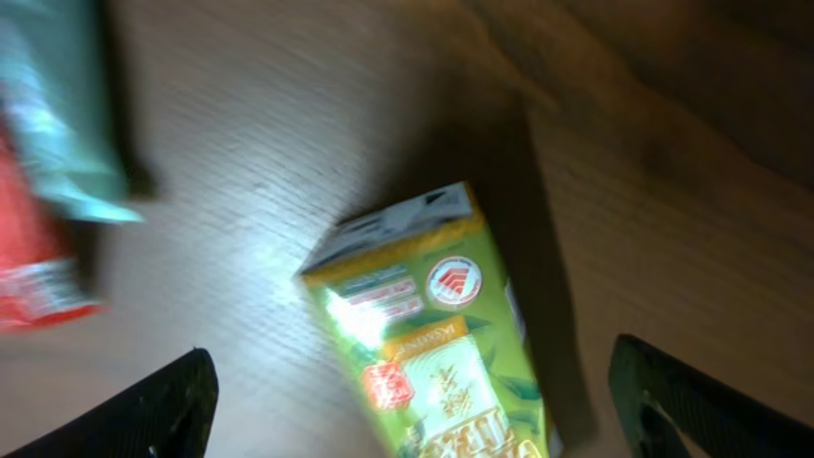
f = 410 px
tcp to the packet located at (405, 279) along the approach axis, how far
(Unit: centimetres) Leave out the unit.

1.6

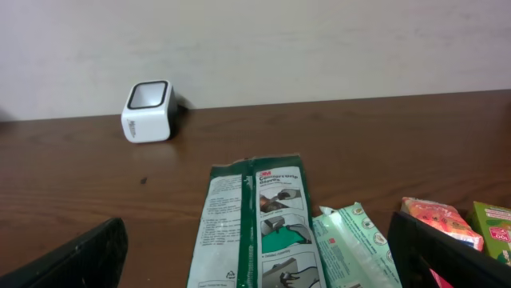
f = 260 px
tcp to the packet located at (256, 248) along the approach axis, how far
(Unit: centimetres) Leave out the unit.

12.5

